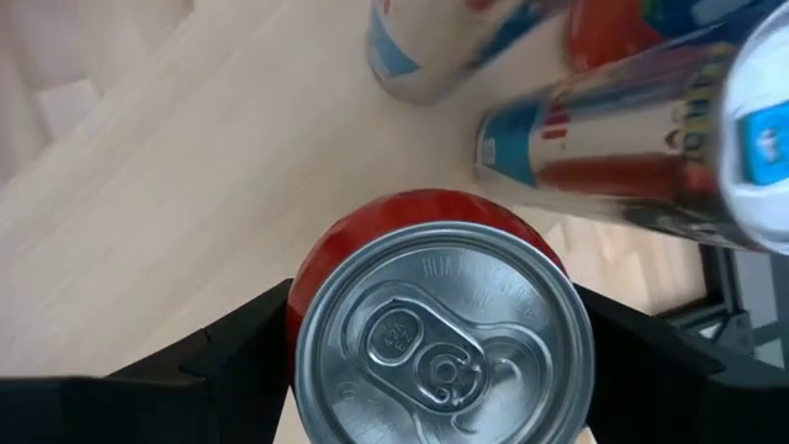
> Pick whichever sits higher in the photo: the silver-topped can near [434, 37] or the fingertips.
the silver-topped can near [434, 37]
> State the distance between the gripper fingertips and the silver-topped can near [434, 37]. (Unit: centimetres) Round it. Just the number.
7
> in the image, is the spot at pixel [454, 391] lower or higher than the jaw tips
lower
